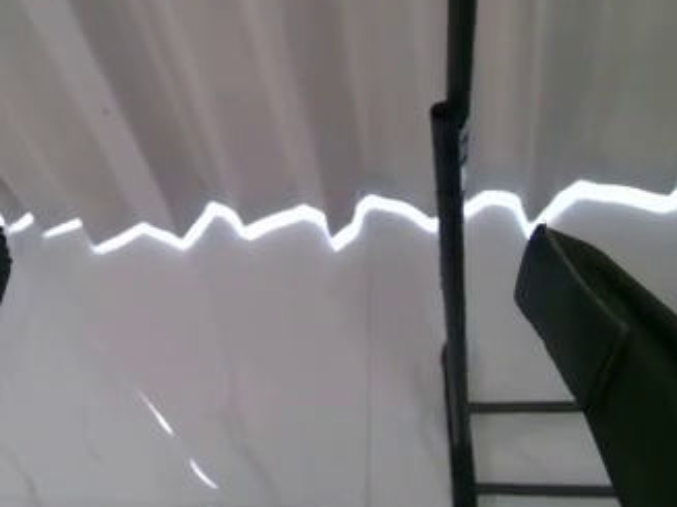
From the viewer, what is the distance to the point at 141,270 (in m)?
1.36

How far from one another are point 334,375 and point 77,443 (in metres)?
0.48

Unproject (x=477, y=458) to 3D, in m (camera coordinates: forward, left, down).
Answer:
(1.126, -0.213, 0.328)

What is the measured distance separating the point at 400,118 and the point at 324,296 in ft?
1.15

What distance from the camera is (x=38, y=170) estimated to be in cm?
130.2

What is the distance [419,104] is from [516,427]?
55.9 centimetres

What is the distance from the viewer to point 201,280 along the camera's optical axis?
1.33 m

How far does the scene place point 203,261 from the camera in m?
1.35

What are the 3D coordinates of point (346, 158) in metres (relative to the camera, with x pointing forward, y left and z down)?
(1.312, -0.007, -0.181)

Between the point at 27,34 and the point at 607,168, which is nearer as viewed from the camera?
the point at 27,34

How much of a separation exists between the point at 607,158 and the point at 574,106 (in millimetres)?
153

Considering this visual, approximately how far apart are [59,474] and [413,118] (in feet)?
2.92

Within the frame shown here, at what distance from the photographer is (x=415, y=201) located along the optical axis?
4.473ft

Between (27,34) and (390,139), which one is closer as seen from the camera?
(27,34)

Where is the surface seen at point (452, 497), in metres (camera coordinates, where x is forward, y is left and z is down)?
(1.067, -0.166, 0.373)

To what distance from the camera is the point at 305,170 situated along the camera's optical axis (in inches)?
51.87

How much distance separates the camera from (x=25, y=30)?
1050 mm

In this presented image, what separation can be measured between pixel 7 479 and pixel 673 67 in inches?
52.06

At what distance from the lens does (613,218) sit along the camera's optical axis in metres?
1.33

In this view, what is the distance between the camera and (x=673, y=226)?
1312 millimetres
